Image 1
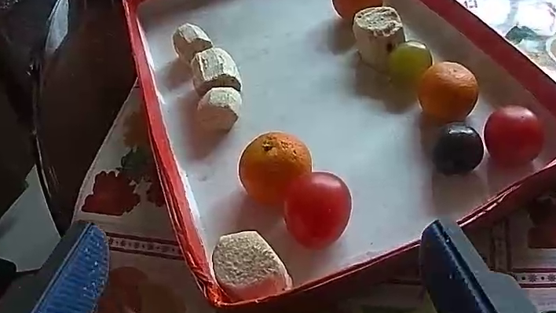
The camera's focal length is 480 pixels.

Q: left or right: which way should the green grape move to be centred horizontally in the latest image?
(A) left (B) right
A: (A)
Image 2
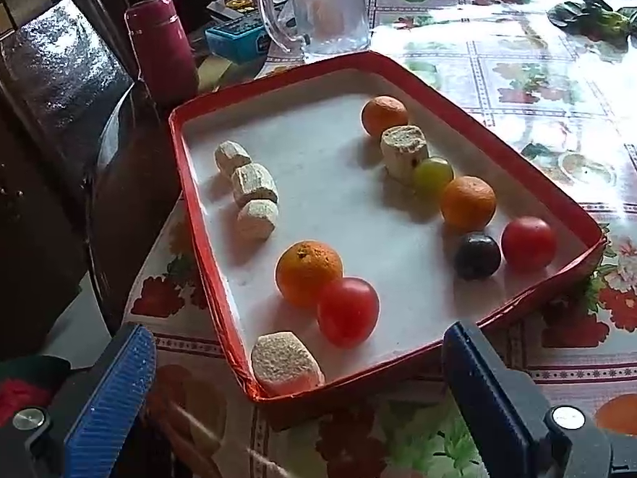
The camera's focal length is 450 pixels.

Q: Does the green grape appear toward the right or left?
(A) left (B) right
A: (B)
